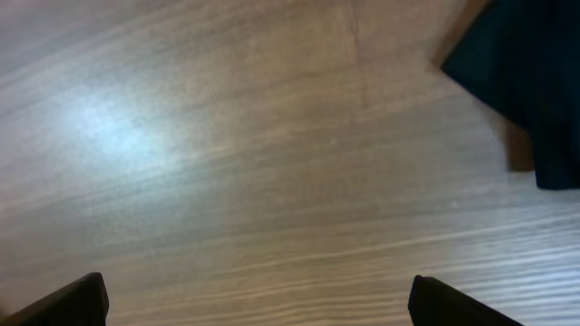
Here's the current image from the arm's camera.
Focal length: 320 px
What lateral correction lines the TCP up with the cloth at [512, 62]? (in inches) 7.2 inches to the right
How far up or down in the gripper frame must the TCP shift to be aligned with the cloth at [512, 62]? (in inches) 2.0 inches up
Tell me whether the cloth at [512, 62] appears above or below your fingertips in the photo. Above
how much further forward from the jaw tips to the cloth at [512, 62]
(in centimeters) About 17.5 centimeters
